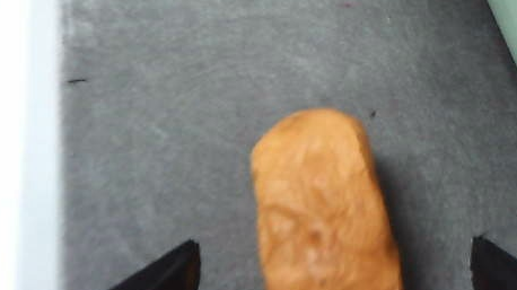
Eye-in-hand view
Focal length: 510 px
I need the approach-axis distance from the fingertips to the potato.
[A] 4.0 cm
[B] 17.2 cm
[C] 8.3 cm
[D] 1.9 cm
A
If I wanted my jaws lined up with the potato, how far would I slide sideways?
0.3 cm left
